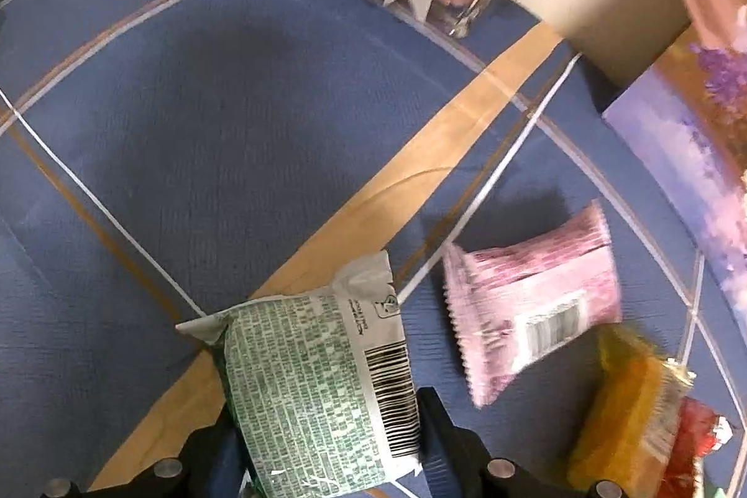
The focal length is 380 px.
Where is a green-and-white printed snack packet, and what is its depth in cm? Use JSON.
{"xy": [313, 393], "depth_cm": 9.8}
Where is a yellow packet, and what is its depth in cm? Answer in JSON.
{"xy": [624, 424], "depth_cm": 11.9}
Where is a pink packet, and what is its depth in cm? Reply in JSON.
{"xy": [531, 306], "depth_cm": 12.7}
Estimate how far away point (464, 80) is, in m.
0.191
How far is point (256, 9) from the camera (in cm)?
18.1
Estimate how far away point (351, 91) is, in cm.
17.4
